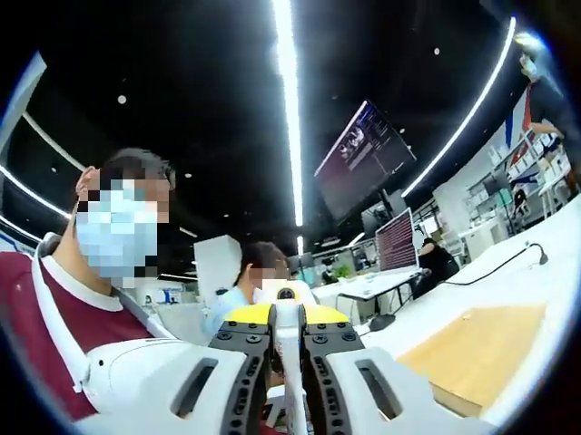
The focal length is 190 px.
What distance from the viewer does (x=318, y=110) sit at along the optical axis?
221.3cm

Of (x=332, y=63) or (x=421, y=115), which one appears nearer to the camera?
(x=332, y=63)

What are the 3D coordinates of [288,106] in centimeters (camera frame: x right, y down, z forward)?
(0.3, -113.9, 173.4)

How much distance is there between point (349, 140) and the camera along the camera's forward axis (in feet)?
2.76

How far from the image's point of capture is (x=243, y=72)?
1509mm

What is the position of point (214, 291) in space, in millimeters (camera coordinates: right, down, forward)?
(-1790, 1818, 4197)

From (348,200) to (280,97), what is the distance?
1.63 m

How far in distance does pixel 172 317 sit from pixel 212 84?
205.6 cm

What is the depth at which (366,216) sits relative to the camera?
2.13 meters

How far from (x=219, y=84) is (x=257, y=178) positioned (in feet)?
5.66

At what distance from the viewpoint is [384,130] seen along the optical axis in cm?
65.2

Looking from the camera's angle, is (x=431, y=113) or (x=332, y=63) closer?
(x=332, y=63)

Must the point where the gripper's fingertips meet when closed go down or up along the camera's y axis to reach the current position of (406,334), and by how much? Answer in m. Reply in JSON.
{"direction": "down", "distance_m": 0.237}

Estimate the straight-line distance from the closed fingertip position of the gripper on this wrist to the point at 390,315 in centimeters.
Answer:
55.5

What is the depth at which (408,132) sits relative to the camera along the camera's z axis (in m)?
2.64

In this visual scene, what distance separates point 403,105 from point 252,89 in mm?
2185

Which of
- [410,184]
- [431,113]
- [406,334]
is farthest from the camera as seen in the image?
[410,184]

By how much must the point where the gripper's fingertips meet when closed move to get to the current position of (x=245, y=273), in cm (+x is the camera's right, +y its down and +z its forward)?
(-17.2, 15.8, 56.7)

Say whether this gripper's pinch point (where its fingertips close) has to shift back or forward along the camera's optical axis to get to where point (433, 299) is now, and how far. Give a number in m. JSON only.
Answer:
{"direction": "forward", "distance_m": 0.357}

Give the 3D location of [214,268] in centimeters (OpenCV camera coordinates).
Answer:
(-183.2, 129.2, 443.0)

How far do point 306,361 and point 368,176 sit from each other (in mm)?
848

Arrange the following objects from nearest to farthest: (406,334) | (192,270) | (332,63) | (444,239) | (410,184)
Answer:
(406,334)
(332,63)
(444,239)
(410,184)
(192,270)

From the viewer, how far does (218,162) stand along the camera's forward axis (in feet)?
8.58

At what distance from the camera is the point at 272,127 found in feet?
7.43

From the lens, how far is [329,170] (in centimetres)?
103.5

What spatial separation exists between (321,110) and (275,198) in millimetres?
1968

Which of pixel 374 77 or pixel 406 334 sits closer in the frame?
pixel 406 334
